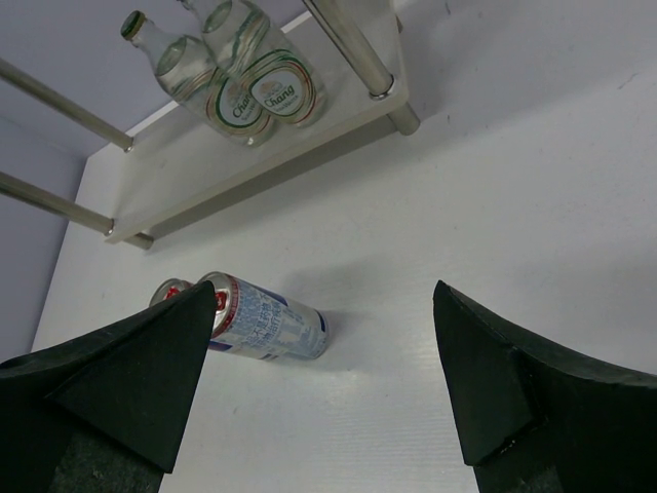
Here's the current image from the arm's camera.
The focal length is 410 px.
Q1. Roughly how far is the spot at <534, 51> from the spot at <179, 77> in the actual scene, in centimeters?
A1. Approx. 34.2cm.

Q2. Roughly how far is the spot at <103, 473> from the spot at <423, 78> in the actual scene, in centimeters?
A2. Approx. 46.0cm.

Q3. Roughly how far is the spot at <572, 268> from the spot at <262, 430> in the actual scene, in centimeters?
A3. Approx. 32.0cm.

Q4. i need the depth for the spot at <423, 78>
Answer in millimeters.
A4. Approx. 451mm.

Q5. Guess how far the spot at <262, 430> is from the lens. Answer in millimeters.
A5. Approx. 402mm.

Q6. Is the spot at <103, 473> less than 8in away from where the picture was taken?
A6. Yes.

